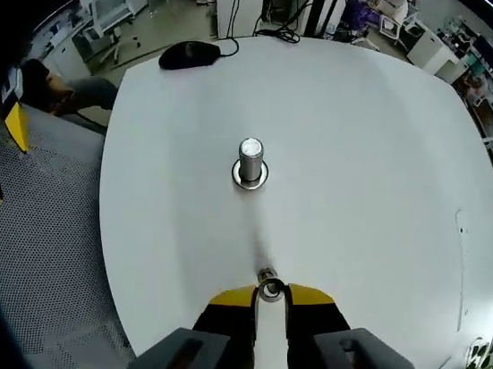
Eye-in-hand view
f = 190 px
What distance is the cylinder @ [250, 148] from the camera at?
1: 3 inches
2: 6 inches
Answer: 2: 6 inches
